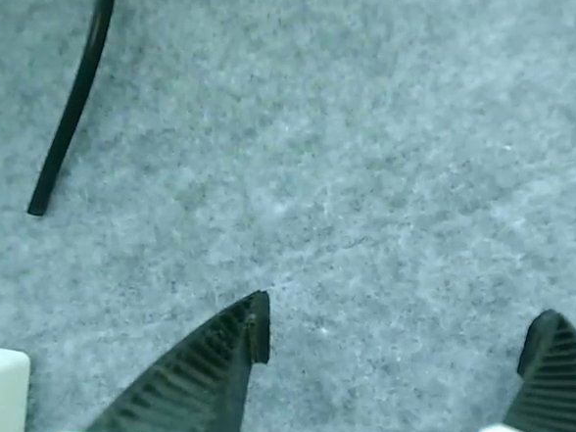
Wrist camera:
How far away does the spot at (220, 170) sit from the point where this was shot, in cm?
approximately 14.5 cm

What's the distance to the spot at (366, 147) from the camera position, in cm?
approximately 13.5 cm

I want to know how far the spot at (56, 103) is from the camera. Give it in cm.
approximately 16.1 cm

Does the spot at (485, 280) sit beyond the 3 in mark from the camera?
yes

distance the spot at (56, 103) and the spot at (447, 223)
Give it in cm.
approximately 13.9 cm

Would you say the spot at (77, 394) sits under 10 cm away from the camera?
no

